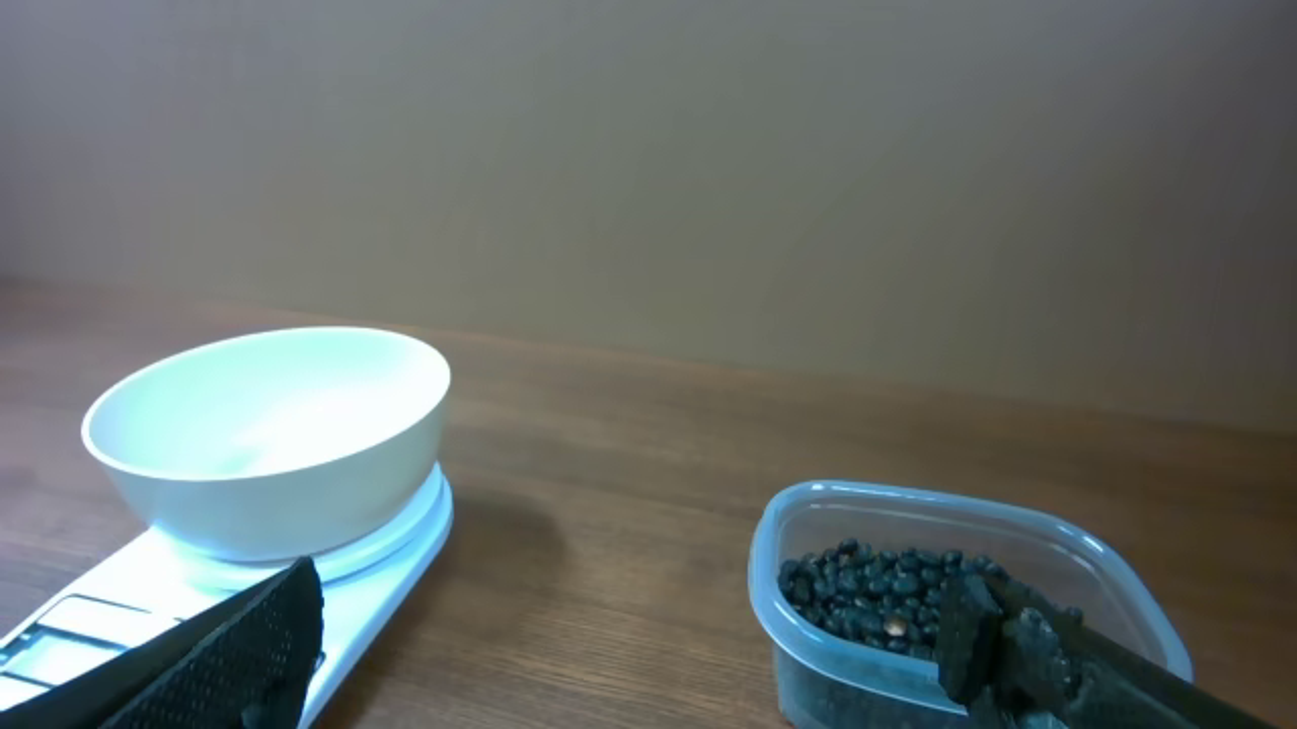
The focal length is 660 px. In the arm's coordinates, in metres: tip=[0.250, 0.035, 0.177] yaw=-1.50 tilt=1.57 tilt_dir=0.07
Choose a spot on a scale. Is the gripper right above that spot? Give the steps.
Scale: at (155, 584)
Going straight down, the gripper lands: below the picture
Gap right in the picture ≈ -0.232 m
Gap up in the picture ≈ 0.170 m
Picture right, in the arm's axes = (cos(yaw), sin(yaw)) = (cos(-1.50), sin(-1.50)) = (0.071, -0.997)
Picture up, in the arm's axes = (-sin(yaw), cos(yaw)) = (0.997, 0.071)
Move = gap right × picture right + gap up × picture up = -0.232 × (0.071, -0.997) + 0.170 × (0.997, 0.071) = (0.153, 0.243) m
Goal = tip + move = (0.250, 0.035) + (0.153, 0.243) = (0.403, 0.278) m
Distance to move = √(0.153² + 0.243²) = 0.287 m
Lined up (within 0.02 m)? 0.287 ≥ 0.02, so no
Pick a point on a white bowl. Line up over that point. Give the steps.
White bowl: at (264, 438)
Going straight down, the gripper lands: below the picture
Gap right in the picture ≈ -0.224 m
Gap up in the picture ≈ 0.264 m
Picture right, in the arm's axes = (cos(yaw), sin(yaw)) = (cos(-1.50), sin(-1.50)) = (0.071, -0.997)
Picture up, in the arm's axes = (-sin(yaw), cos(yaw)) = (0.997, 0.071)
Move = gap right × picture right + gap up × picture up = -0.224 × (0.071, -0.997) + 0.264 × (0.997, 0.071) = (0.247, 0.242) m
Goal = tip + move = (0.250, 0.035) + (0.247, 0.242) = (0.497, 0.277) m
Distance to move = √(0.247² + 0.242²) = 0.346 m
Already lined up (within 0.02 m)? 0.346 ≥ 0.02, so no
